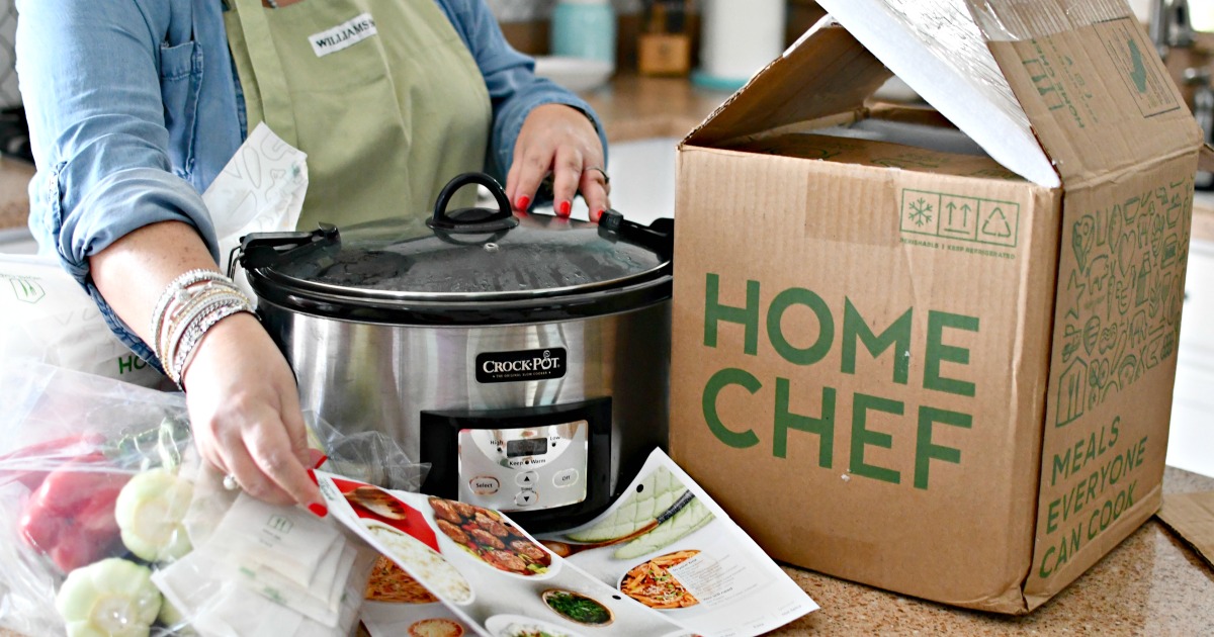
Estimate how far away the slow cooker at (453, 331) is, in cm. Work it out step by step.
Endpoints: (232, 266), (672, 266)
Physical span: about 30.8 cm
Span in the image = 672 - 232 = 440 px
Focal length: about 1200 px
Depth = focal length * physical span / span in the image = 1200 * 30.8 / 440 = 84.0 cm
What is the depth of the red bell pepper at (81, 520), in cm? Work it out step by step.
Endpoints: (128, 474), (56, 566)
Physical span: about 6.9 cm
Span in the image = sqrt((128 - 56)^2 + (566 - 474)^2) = 117 px
Depth = focal length * physical span / span in the image = 1200 * 6.9 / 117 = 70.8 cm
